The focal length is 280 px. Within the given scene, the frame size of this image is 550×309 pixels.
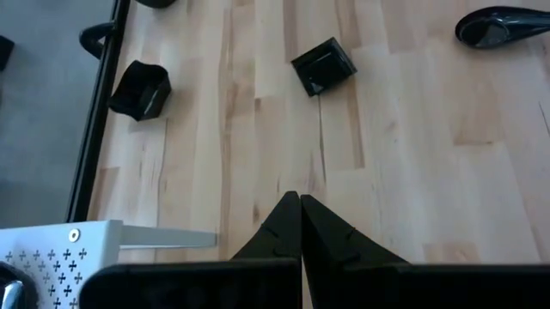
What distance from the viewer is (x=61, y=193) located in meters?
1.717

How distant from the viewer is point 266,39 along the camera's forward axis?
1.305 feet

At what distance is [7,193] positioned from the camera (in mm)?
1895

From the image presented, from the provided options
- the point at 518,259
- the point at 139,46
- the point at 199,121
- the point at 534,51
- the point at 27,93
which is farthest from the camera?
the point at 27,93

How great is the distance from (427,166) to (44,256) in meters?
0.342

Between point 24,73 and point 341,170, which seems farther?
point 24,73

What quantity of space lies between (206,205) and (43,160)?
2142mm

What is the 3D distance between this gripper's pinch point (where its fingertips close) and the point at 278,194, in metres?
0.216

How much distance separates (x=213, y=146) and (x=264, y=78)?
115mm

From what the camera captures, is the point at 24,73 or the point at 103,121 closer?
the point at 103,121

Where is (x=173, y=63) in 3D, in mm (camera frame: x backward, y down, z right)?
(-449, -153, -169)

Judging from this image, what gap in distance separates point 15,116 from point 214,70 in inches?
102.75

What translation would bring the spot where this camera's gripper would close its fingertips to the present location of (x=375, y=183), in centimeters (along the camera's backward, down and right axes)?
(-18.2, 0.8, 9.3)

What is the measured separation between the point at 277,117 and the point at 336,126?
7.7 centimetres

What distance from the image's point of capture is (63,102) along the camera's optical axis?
199.2 cm

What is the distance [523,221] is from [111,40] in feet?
2.091

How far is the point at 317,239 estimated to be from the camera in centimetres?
7.5

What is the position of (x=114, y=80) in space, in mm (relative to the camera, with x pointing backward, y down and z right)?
(-487, -136, -287)

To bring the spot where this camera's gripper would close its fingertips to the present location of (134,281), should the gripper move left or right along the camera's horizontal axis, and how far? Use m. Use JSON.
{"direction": "left", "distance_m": 0.028}

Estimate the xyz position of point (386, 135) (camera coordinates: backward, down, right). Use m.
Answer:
(-0.303, -0.024, 0.119)

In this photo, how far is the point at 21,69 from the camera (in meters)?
2.309

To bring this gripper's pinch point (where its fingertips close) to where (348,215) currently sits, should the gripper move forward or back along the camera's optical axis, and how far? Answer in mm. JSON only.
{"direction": "forward", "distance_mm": 182}

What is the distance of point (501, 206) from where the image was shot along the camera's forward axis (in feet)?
0.819

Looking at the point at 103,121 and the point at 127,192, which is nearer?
the point at 127,192

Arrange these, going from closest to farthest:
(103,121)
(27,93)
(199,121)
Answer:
(199,121) < (103,121) < (27,93)

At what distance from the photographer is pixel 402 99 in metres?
0.309

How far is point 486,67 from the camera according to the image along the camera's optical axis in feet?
0.946
